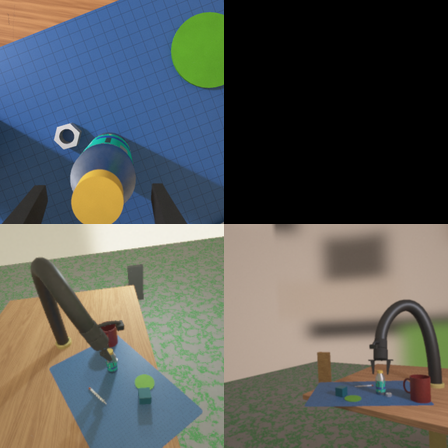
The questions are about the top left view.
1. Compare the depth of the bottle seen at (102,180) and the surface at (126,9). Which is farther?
My answer is the surface at (126,9).
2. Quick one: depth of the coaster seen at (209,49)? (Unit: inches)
Its depth is about 9.2 inches.
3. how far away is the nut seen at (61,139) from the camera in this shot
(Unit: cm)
Its depth is about 23.9 centimetres.
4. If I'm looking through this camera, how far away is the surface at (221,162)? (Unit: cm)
The depth is 24.0 centimetres.
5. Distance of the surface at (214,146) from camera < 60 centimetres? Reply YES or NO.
YES
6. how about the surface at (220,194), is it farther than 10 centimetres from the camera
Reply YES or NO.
YES
